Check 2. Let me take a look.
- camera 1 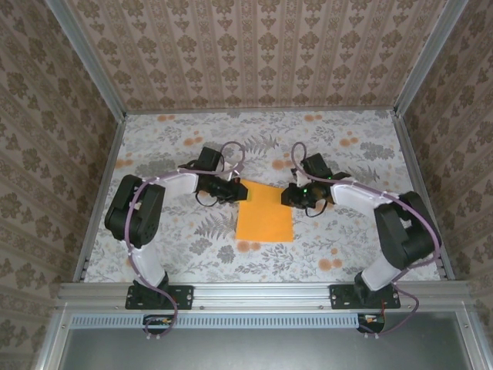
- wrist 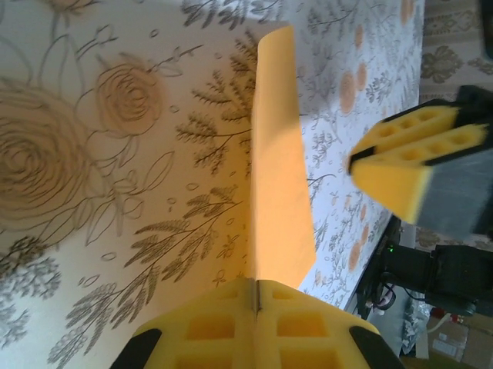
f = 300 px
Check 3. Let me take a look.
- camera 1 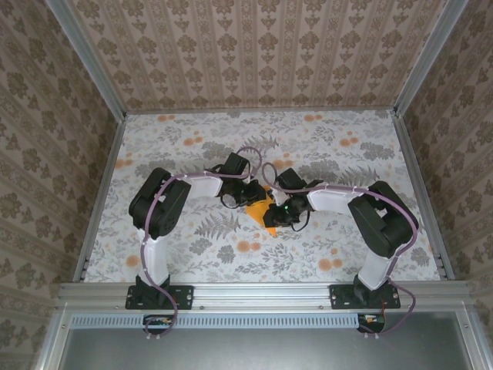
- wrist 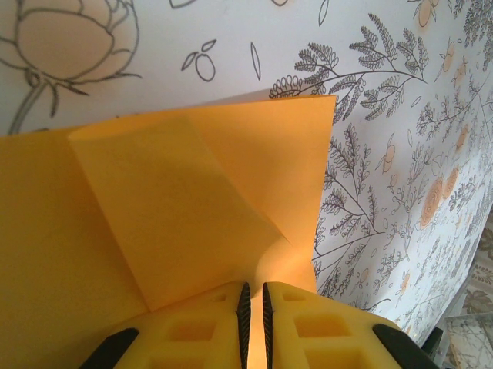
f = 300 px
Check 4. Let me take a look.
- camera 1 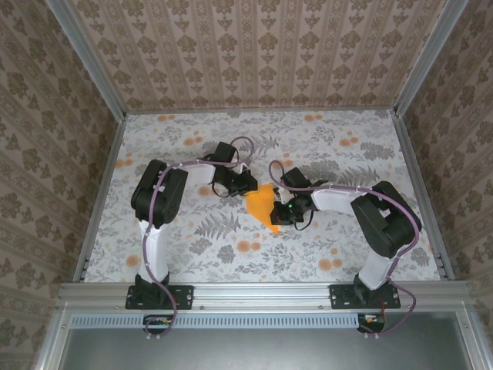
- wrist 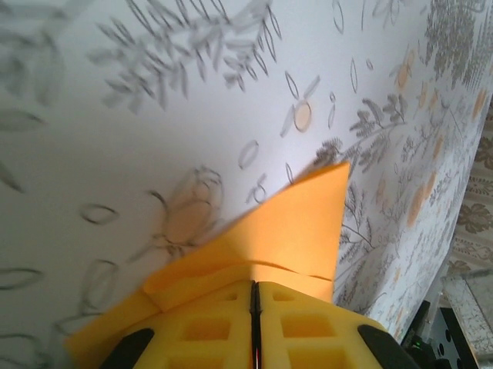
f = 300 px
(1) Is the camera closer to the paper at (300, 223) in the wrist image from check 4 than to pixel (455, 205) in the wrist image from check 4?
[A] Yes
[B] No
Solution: [A] Yes
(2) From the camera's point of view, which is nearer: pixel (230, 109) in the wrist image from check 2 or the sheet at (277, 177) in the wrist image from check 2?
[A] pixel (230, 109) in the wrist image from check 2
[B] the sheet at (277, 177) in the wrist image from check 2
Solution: [A] pixel (230, 109) in the wrist image from check 2
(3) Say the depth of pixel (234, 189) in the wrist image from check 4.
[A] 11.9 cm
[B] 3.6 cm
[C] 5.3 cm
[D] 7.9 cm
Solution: [D] 7.9 cm
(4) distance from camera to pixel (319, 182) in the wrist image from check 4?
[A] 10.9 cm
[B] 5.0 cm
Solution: [A] 10.9 cm
